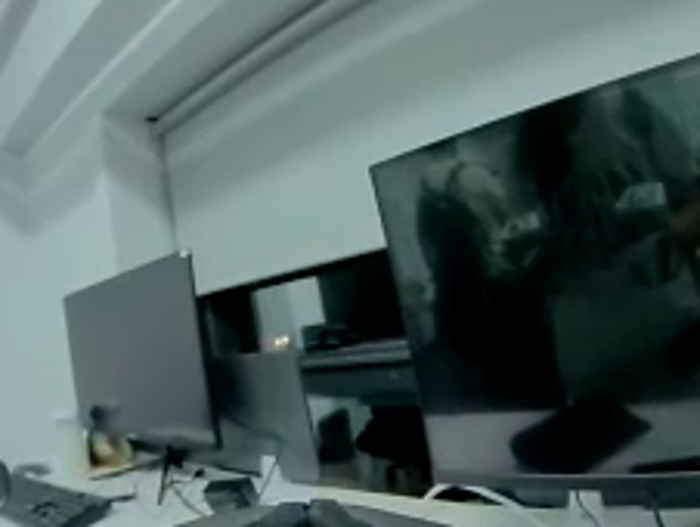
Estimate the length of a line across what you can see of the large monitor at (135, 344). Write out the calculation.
Real span ≈ 36.0 cm
Endpoints: (125, 275), (151, 443)
Apparent span = √((151 − 125)² + (443 − 275)²) = 170 px
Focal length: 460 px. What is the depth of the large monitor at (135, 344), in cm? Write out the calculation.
Depth = focal length × real span ÷ apparent span = 460 × 36.0 ÷ 170 = 97.4 cm
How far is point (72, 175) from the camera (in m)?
1.508
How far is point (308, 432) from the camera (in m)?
0.768
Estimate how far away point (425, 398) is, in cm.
48.5
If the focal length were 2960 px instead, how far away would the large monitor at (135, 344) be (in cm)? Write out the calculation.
Depth = focal length × real span ÷ apparent span = 2960 × 36.0 ÷ 170 = 626.8 cm
